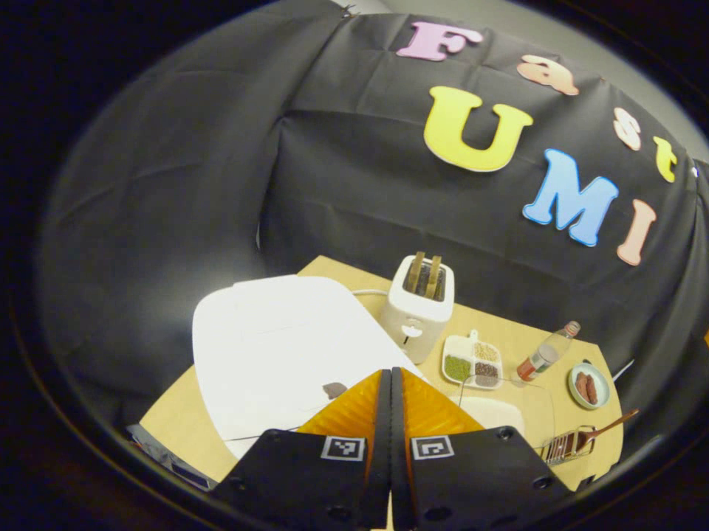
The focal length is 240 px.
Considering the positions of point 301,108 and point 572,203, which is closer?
point 572,203

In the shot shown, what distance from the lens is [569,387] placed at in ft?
1.26

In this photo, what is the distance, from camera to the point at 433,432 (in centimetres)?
6.6

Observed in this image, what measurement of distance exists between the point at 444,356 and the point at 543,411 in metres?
0.30

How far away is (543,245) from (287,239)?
1.04 meters

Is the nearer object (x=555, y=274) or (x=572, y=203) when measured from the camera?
(x=572, y=203)

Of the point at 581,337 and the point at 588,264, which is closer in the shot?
the point at 588,264

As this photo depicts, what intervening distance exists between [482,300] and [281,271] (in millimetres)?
925

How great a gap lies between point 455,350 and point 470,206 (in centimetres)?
53.6

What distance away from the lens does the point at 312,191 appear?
2.832 ft

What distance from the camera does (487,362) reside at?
50.0 centimetres

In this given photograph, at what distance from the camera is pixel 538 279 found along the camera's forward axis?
0.72 metres

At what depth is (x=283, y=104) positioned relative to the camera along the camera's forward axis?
67.7cm

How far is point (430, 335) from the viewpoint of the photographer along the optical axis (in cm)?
45.4

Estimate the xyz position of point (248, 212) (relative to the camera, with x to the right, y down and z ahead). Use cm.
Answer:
(-43.1, -23.7, 85.7)

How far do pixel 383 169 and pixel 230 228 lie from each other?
623 mm

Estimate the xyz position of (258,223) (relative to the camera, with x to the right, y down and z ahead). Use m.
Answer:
(-0.442, -0.217, 1.000)

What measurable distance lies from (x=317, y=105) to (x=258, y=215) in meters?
0.56

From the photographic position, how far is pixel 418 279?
1.823ft

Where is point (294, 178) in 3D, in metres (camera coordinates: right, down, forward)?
(-0.248, -0.390, 0.856)

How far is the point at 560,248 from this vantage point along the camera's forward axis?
62.5 cm

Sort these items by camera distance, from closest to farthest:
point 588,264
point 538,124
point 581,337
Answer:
point 538,124 < point 588,264 < point 581,337

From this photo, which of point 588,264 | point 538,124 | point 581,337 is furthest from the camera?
point 581,337
